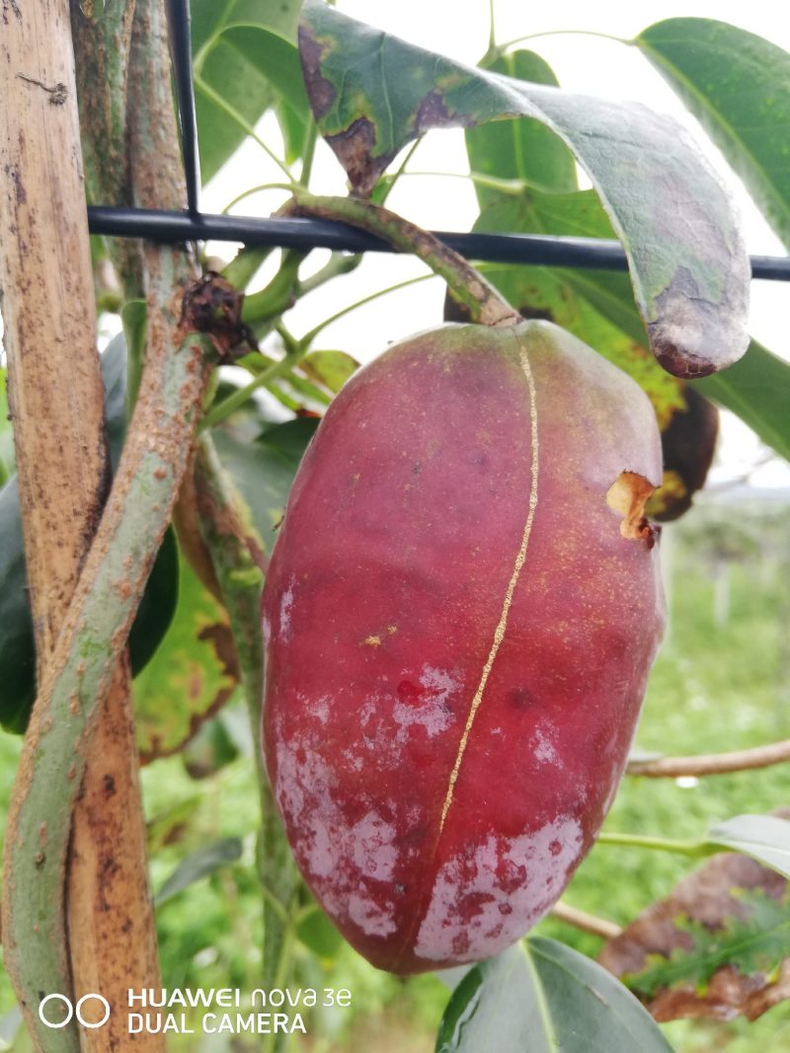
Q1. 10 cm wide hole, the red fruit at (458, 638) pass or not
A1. yes

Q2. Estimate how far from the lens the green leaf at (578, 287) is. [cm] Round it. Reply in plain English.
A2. From the viewpoint of this photo, the green leaf at (578, 287) is 31 cm away.

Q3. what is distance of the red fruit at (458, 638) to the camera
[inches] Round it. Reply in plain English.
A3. Along the camera's viewing axis, the red fruit at (458, 638) is 9 in out.

